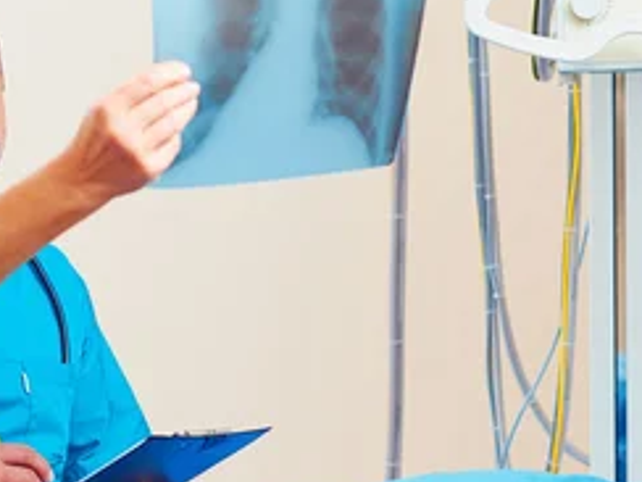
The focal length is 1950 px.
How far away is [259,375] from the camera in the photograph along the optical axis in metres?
3.73

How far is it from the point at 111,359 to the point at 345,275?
146cm

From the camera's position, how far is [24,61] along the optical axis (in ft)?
12.0

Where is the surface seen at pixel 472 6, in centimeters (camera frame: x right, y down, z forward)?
(16, -25, 211)

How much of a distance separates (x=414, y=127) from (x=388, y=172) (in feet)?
0.32

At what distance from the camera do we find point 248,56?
2.26 m

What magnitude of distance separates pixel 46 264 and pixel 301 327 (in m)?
1.51

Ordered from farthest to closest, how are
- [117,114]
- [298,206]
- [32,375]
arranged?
1. [298,206]
2. [32,375]
3. [117,114]

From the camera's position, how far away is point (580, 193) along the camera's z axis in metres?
2.63

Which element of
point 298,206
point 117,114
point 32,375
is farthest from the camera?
point 298,206

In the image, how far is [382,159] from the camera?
244 centimetres

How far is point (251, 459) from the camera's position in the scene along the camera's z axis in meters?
3.81

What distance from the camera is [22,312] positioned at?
217 cm

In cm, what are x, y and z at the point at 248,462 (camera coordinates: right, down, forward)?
(-14, 43, 382)

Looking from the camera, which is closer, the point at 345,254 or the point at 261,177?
the point at 261,177

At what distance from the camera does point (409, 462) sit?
374 centimetres

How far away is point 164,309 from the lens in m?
3.72

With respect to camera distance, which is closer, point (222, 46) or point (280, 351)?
point (222, 46)

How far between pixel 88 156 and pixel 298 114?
0.95m

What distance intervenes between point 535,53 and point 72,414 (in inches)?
26.1

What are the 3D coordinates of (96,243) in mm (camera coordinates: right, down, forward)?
(-430, 5, 3716)

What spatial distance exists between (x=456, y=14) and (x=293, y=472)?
3.06 feet
